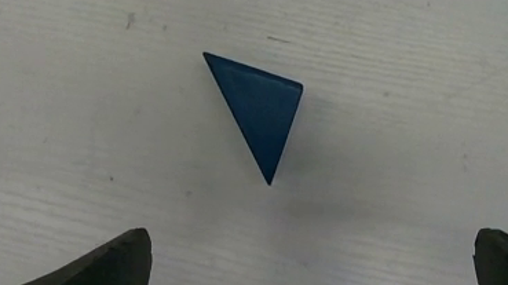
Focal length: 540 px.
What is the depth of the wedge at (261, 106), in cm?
20.0
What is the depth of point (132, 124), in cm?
22.9
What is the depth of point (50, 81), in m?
0.227
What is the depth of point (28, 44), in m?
0.225
